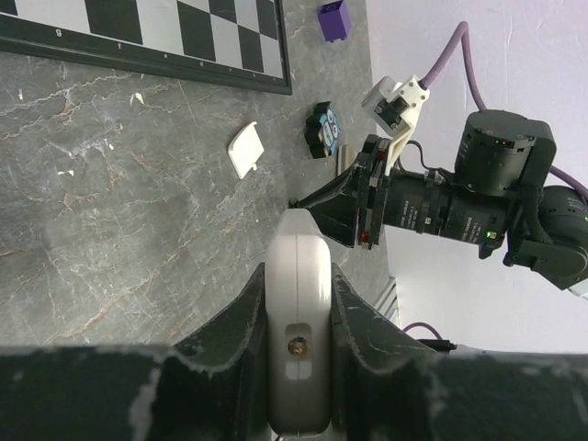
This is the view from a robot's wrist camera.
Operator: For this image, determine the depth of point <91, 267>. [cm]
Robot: 23.0 centimeters
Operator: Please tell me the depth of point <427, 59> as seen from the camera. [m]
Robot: 0.745 meters
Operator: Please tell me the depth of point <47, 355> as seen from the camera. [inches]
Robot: 1.4 inches
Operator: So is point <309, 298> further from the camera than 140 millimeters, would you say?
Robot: No
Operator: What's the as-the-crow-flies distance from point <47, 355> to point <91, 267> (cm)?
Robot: 21.7 centimeters
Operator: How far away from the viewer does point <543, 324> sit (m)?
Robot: 0.750 meters
